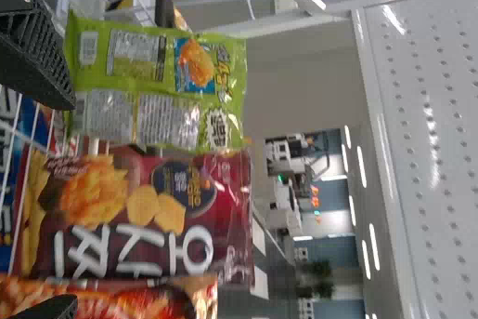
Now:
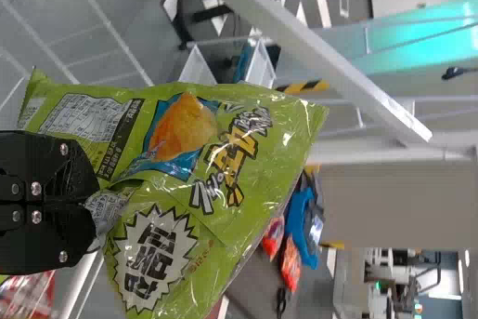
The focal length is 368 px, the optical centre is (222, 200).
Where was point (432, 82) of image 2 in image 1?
out of view
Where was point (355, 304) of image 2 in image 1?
[263, 197]
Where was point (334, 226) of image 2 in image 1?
hidden
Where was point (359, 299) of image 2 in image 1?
[266, 192]
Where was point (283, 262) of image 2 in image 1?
hidden
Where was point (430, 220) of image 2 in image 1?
[318, 105]
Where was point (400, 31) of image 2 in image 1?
out of view
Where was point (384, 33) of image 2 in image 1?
out of view
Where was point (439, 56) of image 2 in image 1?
out of view
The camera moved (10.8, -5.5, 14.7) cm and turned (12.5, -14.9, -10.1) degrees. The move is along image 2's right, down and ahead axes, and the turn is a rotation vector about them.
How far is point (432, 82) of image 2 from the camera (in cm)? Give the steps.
Same point in image 1: out of view, so can't triangulate
Depth ≈ 163.7 cm
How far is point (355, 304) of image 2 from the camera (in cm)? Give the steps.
Same point in image 1: (263, 197)
Lens distortion: small
Corrected for the turn = (263, 197) rotated by (-12.5, 14.9, 10.1) degrees = (360, 298)
Disparity in y = 298 − 304 = -6 px, too small to triangulate
Depth ≈ 553.0 cm
